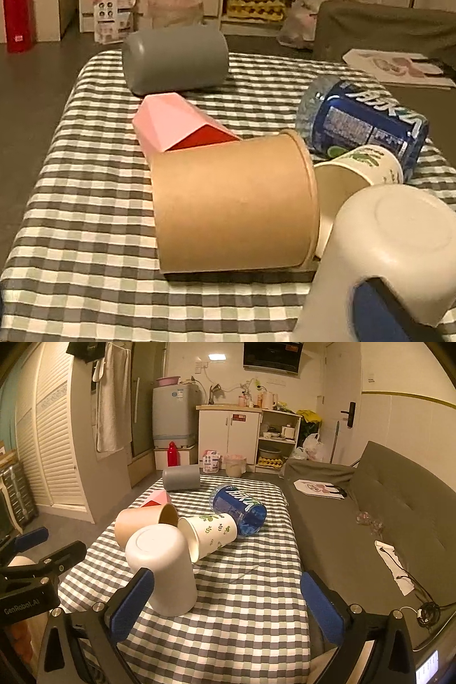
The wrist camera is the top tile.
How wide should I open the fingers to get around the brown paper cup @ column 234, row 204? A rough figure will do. approx. 86 mm
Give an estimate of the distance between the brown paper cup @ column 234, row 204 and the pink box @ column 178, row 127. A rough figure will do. approx. 93 mm
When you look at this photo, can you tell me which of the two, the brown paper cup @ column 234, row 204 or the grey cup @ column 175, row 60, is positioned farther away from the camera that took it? the grey cup
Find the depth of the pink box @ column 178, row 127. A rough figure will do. approx. 297 mm
